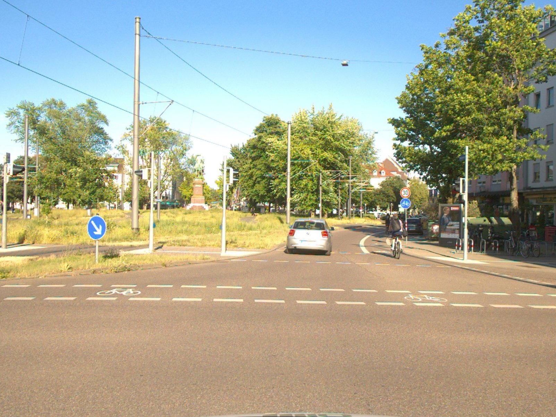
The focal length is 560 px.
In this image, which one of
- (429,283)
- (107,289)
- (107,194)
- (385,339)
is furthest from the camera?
(107,194)

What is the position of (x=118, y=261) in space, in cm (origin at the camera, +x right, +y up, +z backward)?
(-435, -137, -1532)

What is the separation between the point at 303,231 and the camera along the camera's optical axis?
21.4 meters

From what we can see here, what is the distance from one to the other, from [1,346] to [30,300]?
324cm

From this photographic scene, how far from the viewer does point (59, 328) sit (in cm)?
702

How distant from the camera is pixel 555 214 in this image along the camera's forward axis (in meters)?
46.1

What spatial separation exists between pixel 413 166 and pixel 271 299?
34.1 metres

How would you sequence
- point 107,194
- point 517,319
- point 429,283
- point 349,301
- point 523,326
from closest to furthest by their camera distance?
point 523,326 < point 517,319 < point 349,301 < point 429,283 < point 107,194

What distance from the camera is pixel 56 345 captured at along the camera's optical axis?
239 inches

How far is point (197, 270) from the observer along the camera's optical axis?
14656mm

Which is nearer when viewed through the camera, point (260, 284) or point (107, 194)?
point (260, 284)

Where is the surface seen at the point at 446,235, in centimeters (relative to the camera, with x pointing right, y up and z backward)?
(960, -148, -3205)

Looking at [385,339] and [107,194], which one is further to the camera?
[107,194]

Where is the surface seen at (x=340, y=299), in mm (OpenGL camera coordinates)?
(1142, -1572, -10245)

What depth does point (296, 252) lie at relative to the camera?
937 inches

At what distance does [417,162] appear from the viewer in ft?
133

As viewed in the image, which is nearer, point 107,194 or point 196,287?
point 196,287

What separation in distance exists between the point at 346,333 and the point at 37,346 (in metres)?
3.62

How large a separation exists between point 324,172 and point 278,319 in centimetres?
7180

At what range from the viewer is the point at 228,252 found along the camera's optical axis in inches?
856

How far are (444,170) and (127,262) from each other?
30.5m

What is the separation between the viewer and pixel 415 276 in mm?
14894

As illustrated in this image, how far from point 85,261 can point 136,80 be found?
56.9 ft
